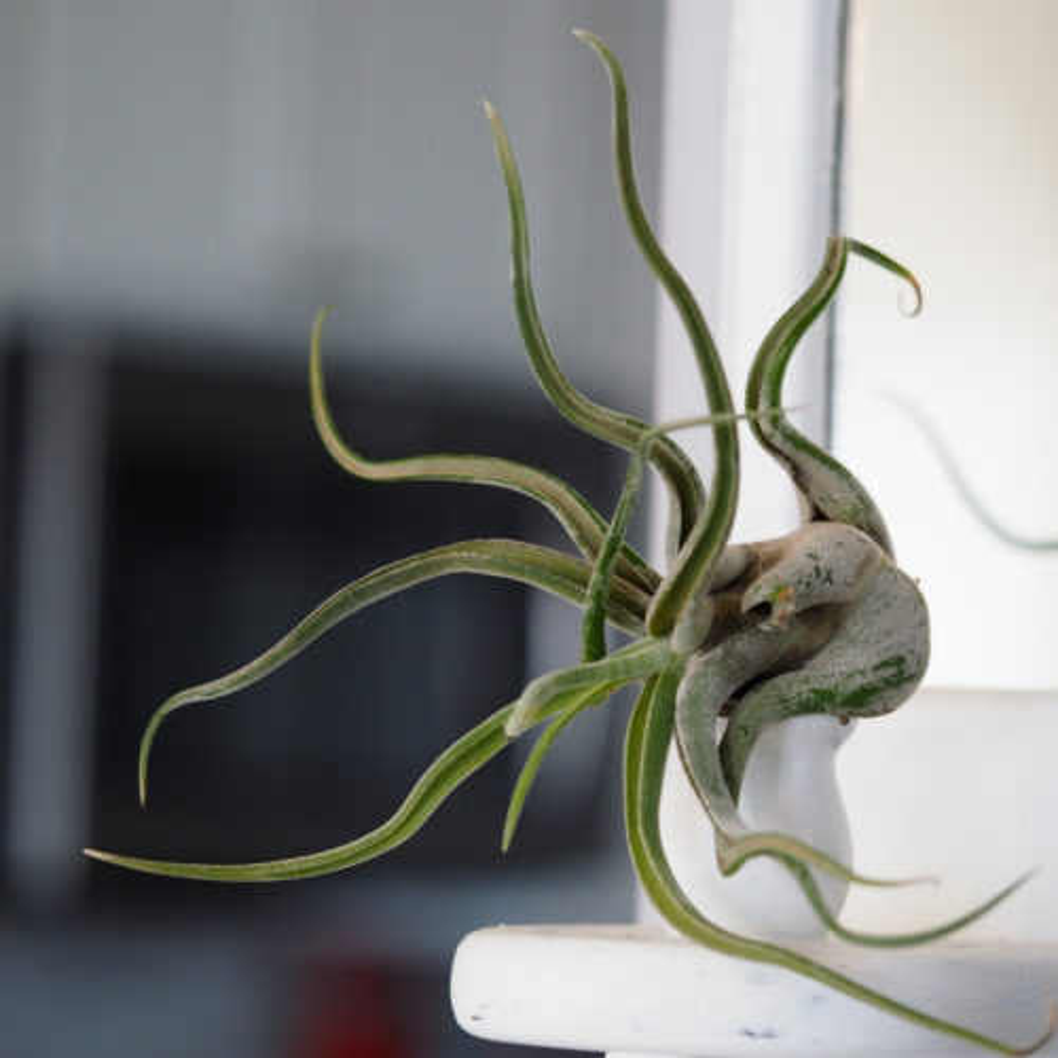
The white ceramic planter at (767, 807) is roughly 5 centimetres across.
